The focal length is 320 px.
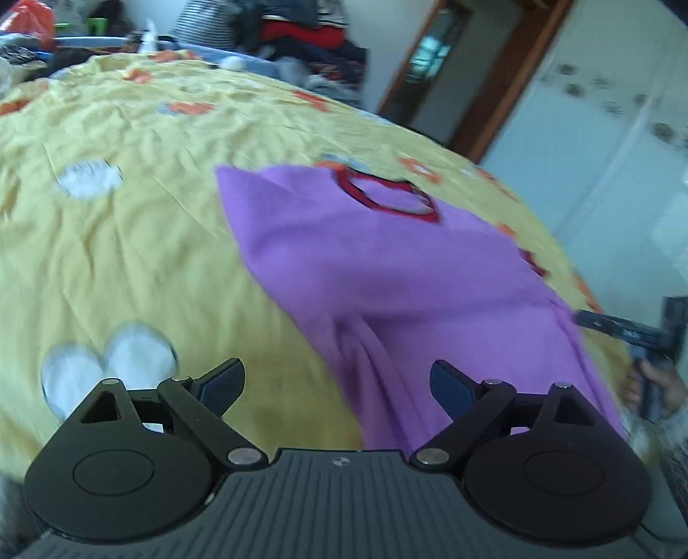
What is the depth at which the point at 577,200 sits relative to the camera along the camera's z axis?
95.1 cm

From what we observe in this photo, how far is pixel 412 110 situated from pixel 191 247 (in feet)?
14.320

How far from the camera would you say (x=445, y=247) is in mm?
372

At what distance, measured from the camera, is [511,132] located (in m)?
1.395

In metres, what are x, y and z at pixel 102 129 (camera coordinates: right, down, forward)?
(-0.286, -0.191, 0.270)

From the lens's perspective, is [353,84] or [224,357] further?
[353,84]

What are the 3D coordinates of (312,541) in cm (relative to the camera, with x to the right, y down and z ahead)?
(-0.4, 3.9, 3.8)

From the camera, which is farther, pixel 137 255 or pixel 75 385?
pixel 137 255

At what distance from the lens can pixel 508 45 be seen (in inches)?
79.51

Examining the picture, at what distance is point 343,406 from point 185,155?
0.298 m

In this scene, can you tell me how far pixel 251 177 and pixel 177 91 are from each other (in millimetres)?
353

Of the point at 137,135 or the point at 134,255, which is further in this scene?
the point at 137,135

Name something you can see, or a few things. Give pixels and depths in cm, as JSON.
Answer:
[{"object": "yellow bedspread", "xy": [129, 241], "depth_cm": 19.5}, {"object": "small purple sweater", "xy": [387, 275], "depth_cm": 28.2}]

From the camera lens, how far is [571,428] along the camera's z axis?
0.059 metres

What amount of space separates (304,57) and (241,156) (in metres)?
1.956

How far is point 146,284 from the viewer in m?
0.180

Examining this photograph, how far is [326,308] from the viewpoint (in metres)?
0.214

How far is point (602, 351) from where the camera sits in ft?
1.302
